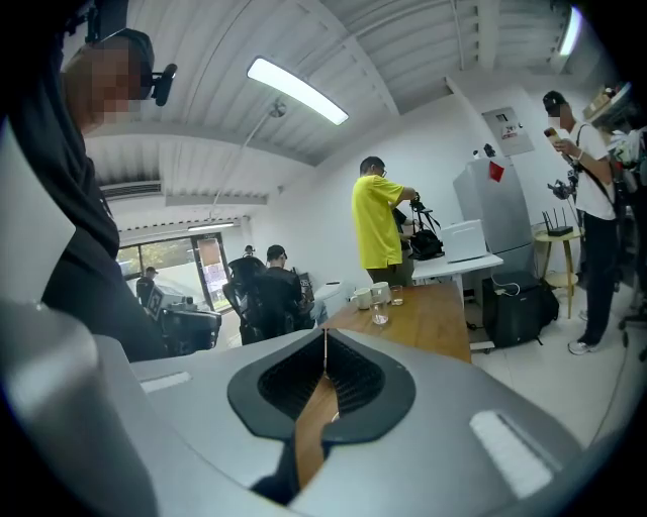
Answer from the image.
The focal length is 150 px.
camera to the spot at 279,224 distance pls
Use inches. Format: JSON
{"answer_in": 139}
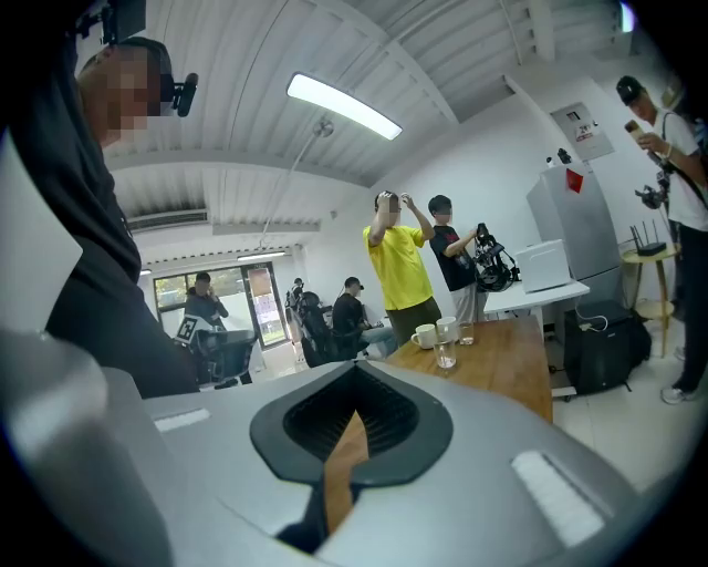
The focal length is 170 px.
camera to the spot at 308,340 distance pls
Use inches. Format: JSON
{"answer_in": 60}
